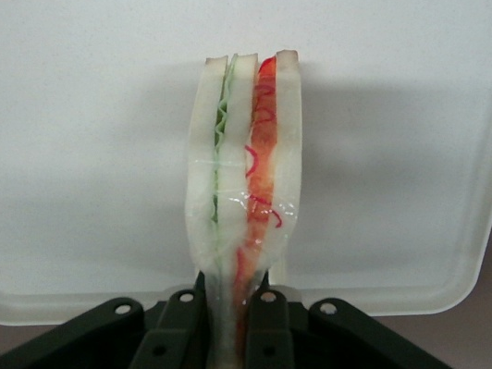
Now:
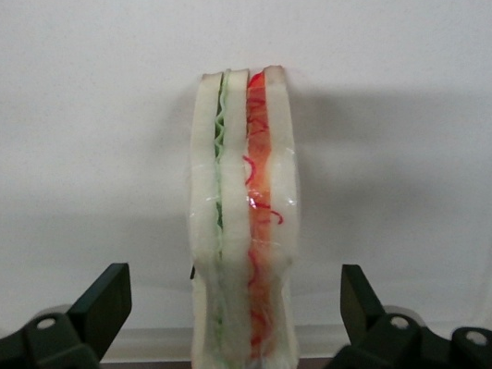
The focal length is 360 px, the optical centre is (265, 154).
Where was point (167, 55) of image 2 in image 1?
[162, 27]
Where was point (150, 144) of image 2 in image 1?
[145, 114]
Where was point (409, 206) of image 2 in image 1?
[388, 176]
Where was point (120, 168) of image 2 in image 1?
[117, 137]
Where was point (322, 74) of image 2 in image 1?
[309, 49]
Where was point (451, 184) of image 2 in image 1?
[428, 156]
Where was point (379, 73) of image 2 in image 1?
[362, 49]
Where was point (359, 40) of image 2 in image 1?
[344, 17]
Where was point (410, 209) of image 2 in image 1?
[389, 179]
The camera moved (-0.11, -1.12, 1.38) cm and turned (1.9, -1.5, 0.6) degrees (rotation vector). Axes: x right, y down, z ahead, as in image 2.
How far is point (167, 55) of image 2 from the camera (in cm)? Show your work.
Match in image 1: (162, 27)
Lens distortion: small
Without the rotation = (162, 27) rotated by (-1.9, 1.5, -0.6) degrees = (172, 42)
Shift in y = 42 - 55 = -13 px
Pixels from centre = 42 - 154 = -112 px
Depth = (focal length * move down - pixels from centre * move ahead) / shift = (360 * (-1.12) - (-112) * 1.38) / (-13) = (-403.2 - (-154.56)) / (-13) = -248.64 / (-13) = 19.1 cm
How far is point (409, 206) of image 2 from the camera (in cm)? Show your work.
Match in image 1: (388, 176)
Lens distortion: small
Without the rotation = (388, 176) rotated by (-1.9, 1.5, -0.6) degrees = (399, 187)
Shift in y = 187 - 206 = -19 px
Pixels from centre = 187 - 154 = 33 px
Depth = (focal length * move down - pixels from centre * move ahead) / shift = (360 * (-1.12) - 33 * 1.38) / (-19) = (-403.2 - 45.54) / (-19) = -448.74 / (-19) = 23.6 cm
